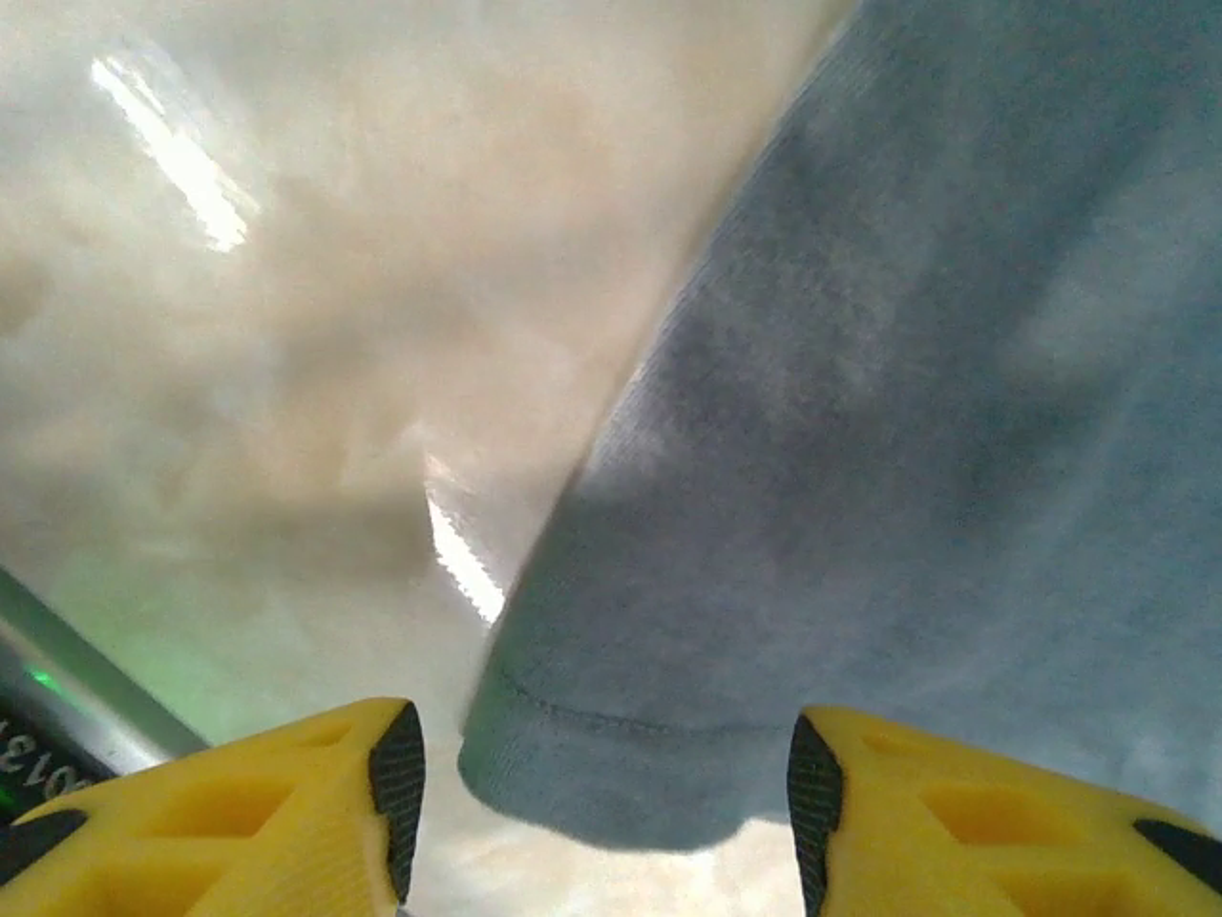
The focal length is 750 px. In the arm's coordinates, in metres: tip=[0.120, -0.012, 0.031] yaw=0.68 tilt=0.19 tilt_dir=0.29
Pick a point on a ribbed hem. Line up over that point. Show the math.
Ribbed hem: at (608, 782)
Spot straight below the gripper: (576, 612)
Error right in the picture: about 0.005 m
Error up in the picture: about -0.041 m
Picture right, in the arm's axes = (cos(yaw), sin(yaw)) = (cos(0.68), sin(0.68)) = (0.778, 0.629)
Picture up, in the arm's axes = (-sin(yaw), cos(yaw)) = (-0.629, 0.778)
Move = error right * picture right + error up * picture up = 0.005 * (0.778, 0.629) + (-0.041) * (-0.629, 0.778) = (0.030, -0.029) m
Goal = tip + move = (0.120, -0.012) + (0.030, -0.029) = (0.150, -0.041) m
Length of the move = sqrt(0.030^2 + (-0.029)^2) = 0.042 m
Lined up before moving (within 0.02 m)? 0.042 >= 0.02, so no
